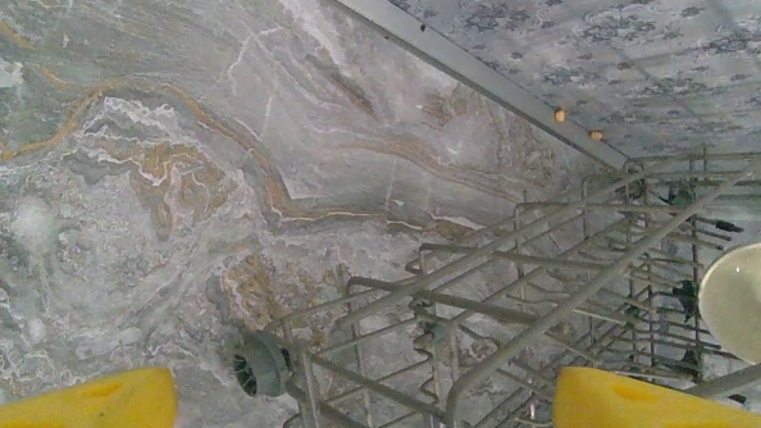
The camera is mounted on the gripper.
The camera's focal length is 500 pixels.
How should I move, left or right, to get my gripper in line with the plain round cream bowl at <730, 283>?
right
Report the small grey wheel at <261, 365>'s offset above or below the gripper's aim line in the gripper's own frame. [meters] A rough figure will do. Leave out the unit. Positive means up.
-0.11
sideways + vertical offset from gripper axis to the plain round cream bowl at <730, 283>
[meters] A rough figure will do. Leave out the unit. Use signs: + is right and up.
(0.30, -0.16)
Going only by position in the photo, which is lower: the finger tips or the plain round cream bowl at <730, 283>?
The finger tips
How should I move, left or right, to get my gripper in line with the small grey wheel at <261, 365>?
left
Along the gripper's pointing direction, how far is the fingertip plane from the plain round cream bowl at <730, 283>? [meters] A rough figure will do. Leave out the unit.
0.27
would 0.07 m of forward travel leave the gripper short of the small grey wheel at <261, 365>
Yep
